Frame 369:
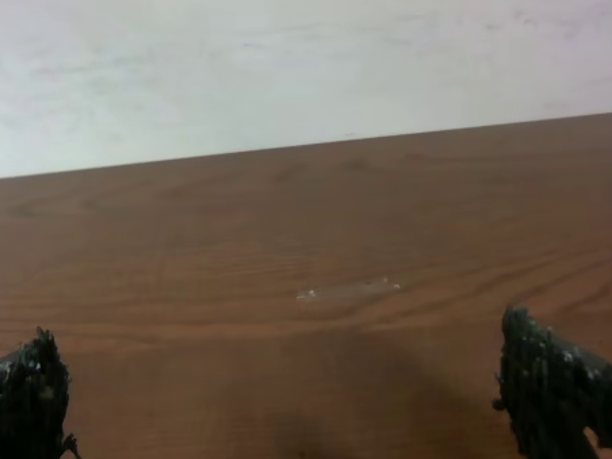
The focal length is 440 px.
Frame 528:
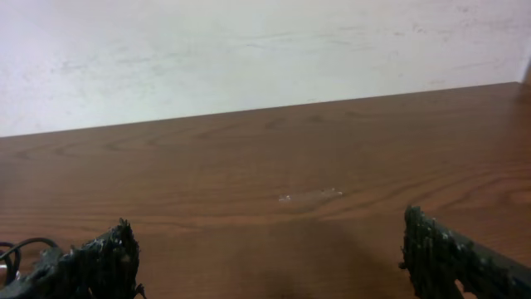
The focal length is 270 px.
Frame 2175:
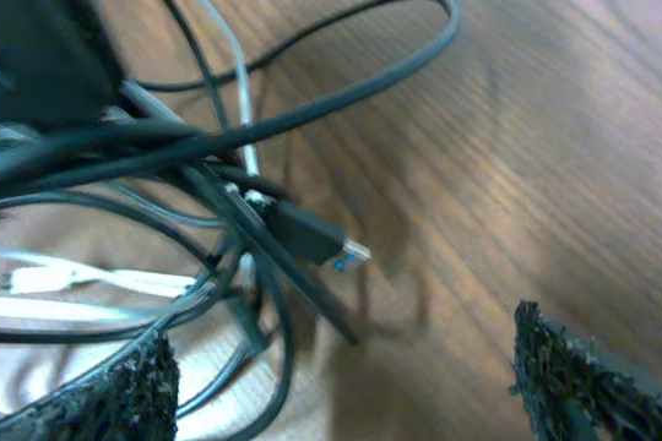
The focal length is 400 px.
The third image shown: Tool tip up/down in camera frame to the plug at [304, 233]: Up
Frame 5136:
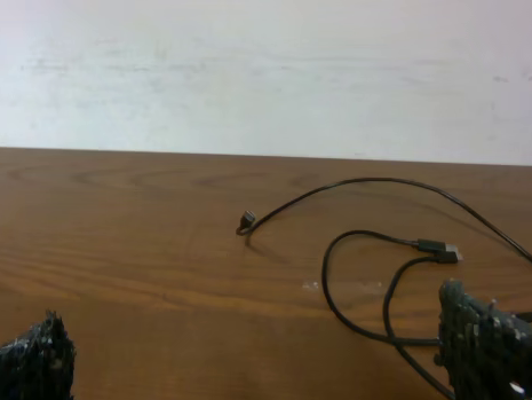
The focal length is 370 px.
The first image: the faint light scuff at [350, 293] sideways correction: 6.1 centimetres right
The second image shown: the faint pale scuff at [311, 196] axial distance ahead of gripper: 22.3 centimetres
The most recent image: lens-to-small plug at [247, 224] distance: 44.5 centimetres
